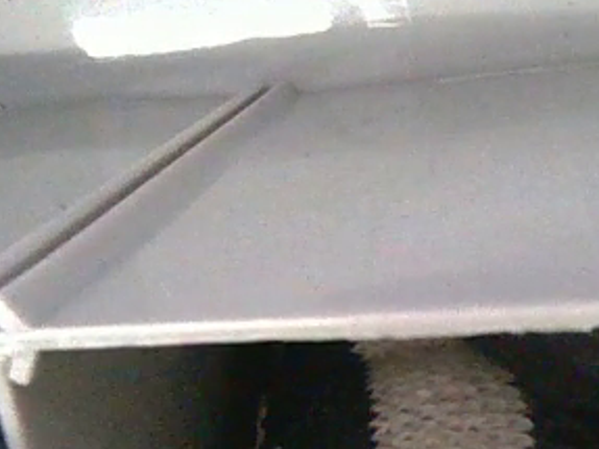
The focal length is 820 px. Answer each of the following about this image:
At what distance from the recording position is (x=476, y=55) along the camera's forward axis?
11.8 cm

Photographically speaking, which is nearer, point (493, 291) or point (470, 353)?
point (493, 291)

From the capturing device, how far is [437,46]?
4.66 inches

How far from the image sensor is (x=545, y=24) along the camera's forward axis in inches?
4.50

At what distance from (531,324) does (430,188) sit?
0.083 ft

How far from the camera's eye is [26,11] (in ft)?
0.43

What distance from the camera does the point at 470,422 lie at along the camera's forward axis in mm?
66

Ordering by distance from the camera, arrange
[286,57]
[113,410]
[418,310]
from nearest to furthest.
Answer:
[418,310] < [113,410] < [286,57]

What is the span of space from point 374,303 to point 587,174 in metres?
0.03

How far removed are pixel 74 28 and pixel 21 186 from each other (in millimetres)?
51

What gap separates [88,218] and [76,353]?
0.01 meters

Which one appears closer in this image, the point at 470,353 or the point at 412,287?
the point at 412,287

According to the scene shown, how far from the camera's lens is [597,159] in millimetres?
71

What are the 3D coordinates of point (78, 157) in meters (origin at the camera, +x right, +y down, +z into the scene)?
(-0.023, -0.007, 0.095)

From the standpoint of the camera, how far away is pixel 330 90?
0.390 feet

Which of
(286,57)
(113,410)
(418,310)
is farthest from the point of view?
(286,57)

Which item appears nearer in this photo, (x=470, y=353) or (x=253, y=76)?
(x=470, y=353)

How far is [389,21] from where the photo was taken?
0.12 m

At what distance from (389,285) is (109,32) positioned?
8.9cm

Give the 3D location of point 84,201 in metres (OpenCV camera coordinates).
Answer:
(-0.018, -0.002, 0.076)

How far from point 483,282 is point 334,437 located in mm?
27

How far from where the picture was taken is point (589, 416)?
0.07 metres

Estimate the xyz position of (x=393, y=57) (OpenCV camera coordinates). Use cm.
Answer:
(1.4, -2.4, 12.0)
